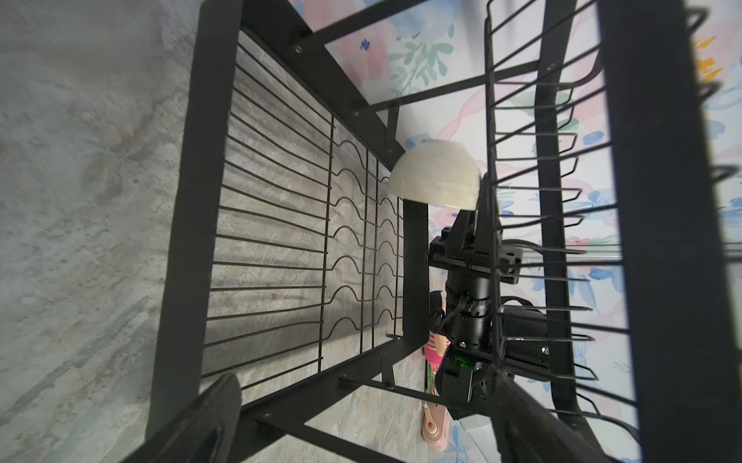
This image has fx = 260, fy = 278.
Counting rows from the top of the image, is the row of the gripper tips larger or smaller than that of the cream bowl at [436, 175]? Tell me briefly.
The row number is larger for the gripper tips.

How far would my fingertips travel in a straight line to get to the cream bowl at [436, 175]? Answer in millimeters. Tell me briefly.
Roughly 223 millimetres.

